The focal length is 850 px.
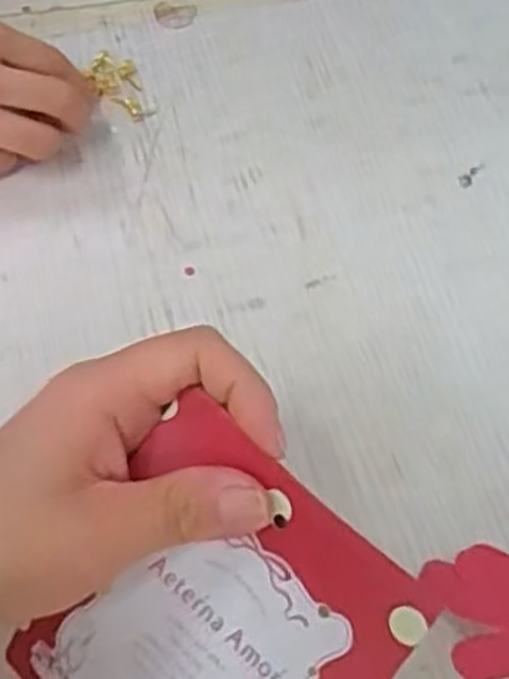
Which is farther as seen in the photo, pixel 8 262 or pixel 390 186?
pixel 390 186

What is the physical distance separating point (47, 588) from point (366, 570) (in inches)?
3.55

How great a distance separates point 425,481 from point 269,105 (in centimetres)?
21.3

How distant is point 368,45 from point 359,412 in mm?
228

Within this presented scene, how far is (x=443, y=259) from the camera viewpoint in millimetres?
433

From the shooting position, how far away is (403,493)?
380mm

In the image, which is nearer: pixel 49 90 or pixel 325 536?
pixel 325 536

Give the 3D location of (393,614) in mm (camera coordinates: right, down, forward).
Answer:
(37, 73, 250)

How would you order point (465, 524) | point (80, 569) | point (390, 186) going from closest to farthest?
point (80, 569), point (465, 524), point (390, 186)

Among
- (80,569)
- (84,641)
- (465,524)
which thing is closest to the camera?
(80,569)

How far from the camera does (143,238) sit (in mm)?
420

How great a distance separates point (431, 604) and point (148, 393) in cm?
9.7

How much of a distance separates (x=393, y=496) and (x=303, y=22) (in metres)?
0.282

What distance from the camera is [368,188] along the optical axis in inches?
17.45

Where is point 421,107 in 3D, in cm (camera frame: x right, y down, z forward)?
(9.5, -13.2, 47.1)

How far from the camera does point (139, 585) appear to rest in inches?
10.78

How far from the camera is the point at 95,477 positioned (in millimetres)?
259

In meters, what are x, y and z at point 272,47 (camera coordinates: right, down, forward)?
(0.011, -0.172, 0.480)

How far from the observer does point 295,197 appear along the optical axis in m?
0.436

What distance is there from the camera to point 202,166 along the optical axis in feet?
1.451

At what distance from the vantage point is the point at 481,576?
1.189 ft

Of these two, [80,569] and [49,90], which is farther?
[49,90]

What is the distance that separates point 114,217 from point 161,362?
0.182 m
